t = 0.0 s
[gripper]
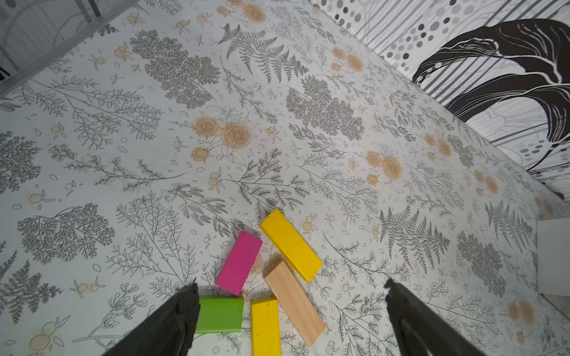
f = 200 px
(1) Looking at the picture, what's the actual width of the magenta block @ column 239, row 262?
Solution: around 30 mm
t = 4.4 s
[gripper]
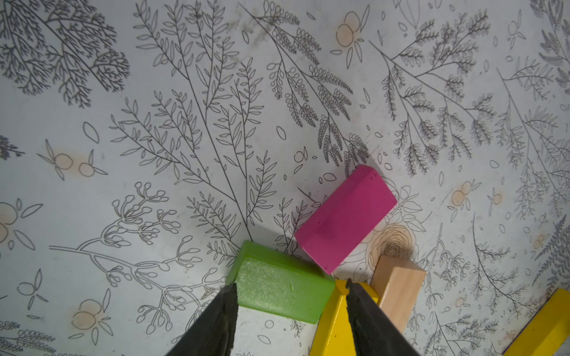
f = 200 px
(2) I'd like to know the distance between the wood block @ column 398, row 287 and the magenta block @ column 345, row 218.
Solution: around 67 mm
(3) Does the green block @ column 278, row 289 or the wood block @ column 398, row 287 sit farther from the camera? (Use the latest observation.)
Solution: the wood block
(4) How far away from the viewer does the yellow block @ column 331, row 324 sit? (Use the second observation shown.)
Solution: around 133 mm
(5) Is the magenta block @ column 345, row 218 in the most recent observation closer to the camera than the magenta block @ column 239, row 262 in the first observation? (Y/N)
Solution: Y
